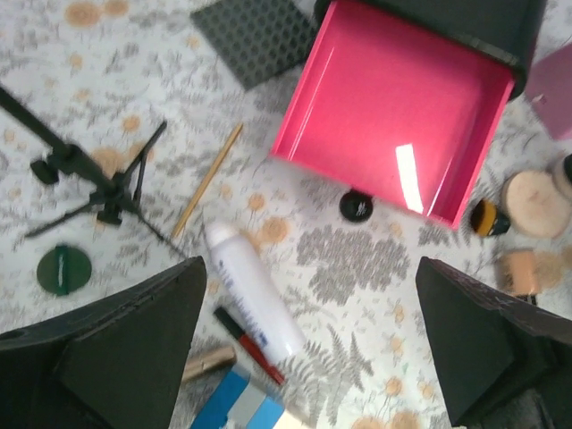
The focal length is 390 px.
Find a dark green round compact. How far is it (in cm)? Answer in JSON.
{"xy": [63, 268], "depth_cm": 38.6}
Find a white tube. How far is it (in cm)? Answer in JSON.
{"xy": [272, 328], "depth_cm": 36.9}
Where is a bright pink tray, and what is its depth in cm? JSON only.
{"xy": [400, 97], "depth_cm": 35.3}
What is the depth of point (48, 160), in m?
0.265
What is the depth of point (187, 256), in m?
0.416
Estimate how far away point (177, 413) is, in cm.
37.7
